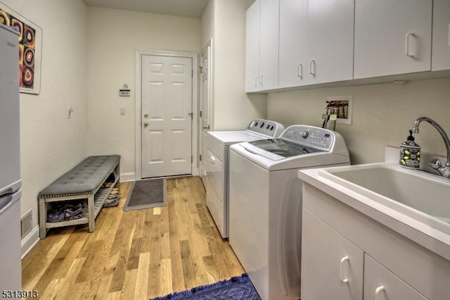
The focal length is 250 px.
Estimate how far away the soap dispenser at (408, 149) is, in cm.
122.8
